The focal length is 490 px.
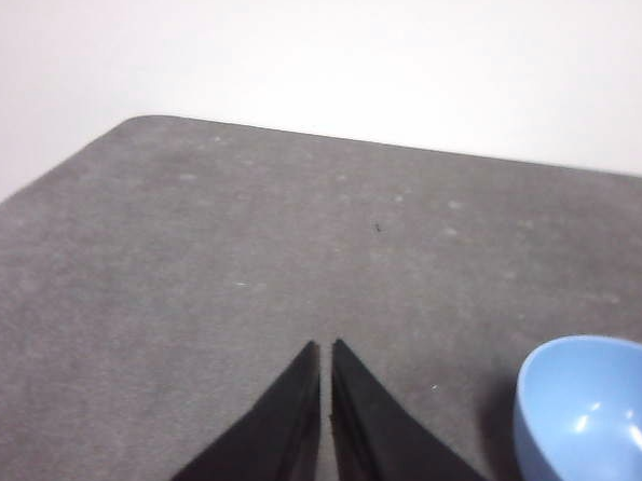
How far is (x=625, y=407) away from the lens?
0.278m

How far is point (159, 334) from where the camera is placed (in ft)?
1.050

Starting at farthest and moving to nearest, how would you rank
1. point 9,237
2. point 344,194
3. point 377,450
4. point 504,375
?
1. point 344,194
2. point 9,237
3. point 504,375
4. point 377,450

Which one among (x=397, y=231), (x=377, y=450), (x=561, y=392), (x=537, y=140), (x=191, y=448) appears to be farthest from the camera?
(x=537, y=140)

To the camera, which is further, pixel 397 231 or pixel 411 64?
pixel 411 64

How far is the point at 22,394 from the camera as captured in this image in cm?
26.8

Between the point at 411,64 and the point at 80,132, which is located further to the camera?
the point at 80,132

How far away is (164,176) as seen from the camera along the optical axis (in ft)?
1.771

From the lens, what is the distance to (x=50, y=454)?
239mm

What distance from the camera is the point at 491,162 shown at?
0.730 metres

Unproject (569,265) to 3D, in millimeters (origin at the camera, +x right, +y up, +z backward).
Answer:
(238, -24, -470)

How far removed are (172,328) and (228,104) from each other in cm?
47.0

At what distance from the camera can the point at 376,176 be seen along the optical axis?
62.2 cm

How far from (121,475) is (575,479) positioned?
230 mm

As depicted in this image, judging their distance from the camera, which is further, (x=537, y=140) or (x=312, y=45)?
(x=537, y=140)

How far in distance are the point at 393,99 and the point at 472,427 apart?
0.526 m

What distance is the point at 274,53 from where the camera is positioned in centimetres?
67.9

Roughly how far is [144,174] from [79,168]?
2.61 inches

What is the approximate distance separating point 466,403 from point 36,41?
2.348 ft

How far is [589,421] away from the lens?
27.8 centimetres

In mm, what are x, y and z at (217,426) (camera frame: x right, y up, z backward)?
(-55, -100, -264)

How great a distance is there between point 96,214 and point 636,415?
0.437 m

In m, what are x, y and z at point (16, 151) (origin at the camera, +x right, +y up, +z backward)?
(-0.467, 0.137, -0.760)
